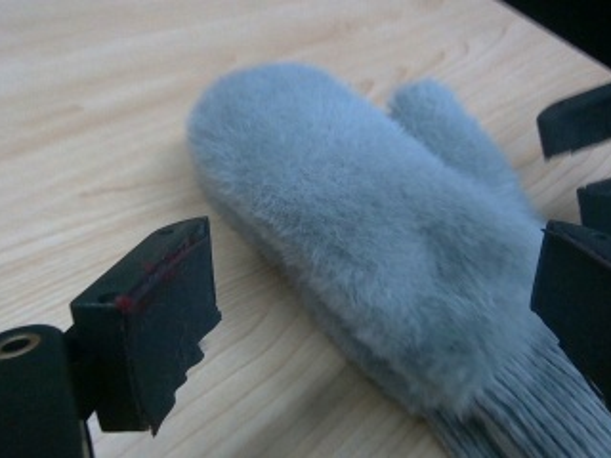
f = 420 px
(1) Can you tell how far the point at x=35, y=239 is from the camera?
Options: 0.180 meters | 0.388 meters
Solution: 0.180 meters
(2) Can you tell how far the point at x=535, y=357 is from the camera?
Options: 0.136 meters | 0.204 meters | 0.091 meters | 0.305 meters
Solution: 0.136 meters
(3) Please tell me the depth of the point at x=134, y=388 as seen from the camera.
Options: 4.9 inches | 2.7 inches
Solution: 2.7 inches
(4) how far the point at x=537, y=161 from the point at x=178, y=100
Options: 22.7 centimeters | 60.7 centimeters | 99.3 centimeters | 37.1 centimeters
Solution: 22.7 centimeters
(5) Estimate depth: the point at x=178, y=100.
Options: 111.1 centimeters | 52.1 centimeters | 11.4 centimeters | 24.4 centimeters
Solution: 24.4 centimeters
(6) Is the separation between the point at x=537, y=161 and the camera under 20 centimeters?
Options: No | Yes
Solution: No
